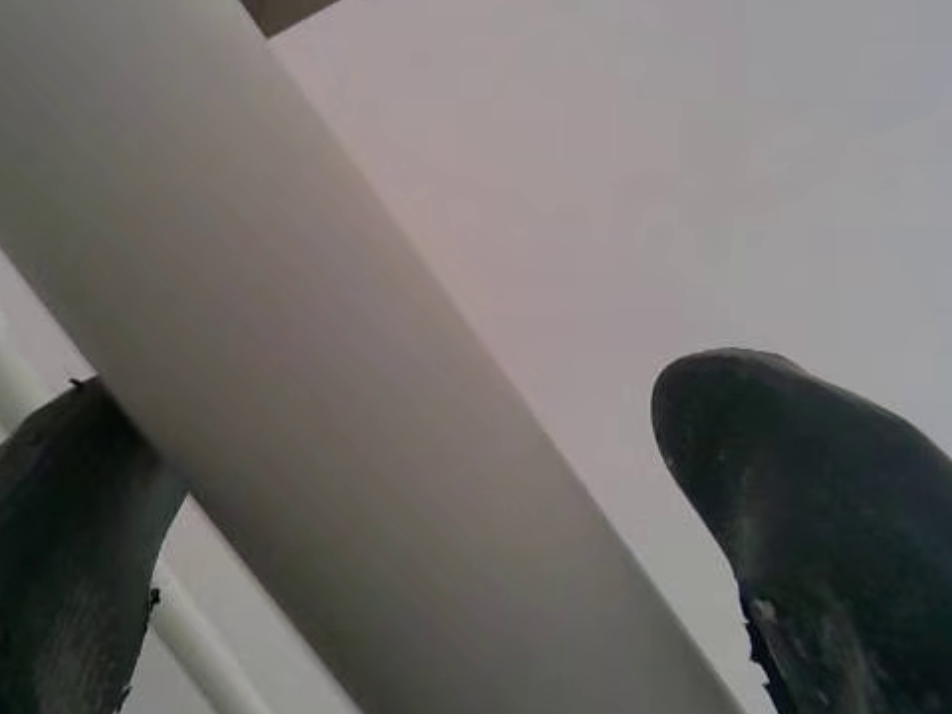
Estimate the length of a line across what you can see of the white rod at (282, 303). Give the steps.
Real size ≈ 2.9 cm
Edge pixels: (132, 414), (391, 223)
Apparent size = √((391 − 132)² + (414 − 223)²) = 322 px
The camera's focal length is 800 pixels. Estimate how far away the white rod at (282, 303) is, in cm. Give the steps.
Distance from the camera = focal length × real size ÷ apparent size = 800 × 2.9 ÷ 322 = 7.2 cm
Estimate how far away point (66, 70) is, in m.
0.067
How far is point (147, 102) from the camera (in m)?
0.067
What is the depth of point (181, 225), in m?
0.068
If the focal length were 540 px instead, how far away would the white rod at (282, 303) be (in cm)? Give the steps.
Distance from the camera = focal length × real size ÷ apparent size = 540 × 2.9 ÷ 322 = 4.9 cm
